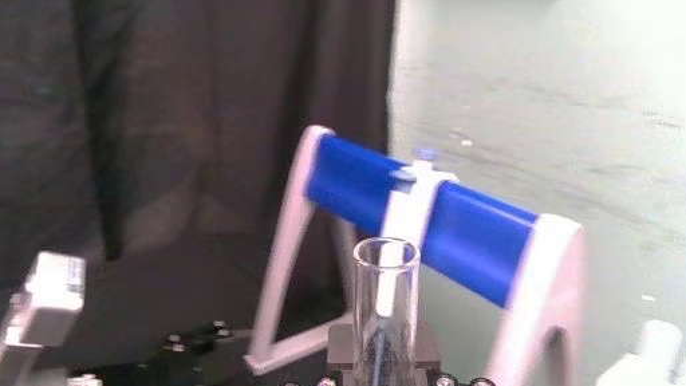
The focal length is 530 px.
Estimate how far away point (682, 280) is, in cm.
66.9
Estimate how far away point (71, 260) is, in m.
0.317
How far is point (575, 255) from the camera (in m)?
0.355
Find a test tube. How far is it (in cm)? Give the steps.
Pixel: (382, 338)
Edge pixels: (354, 343), (414, 343)
Span in the image = 414 − 354 = 60 px
Actual span ≈ 1.6 cm
Distance = focal length × actual span / span in the image = 530 × 1.6 / 60 = 14.1 cm
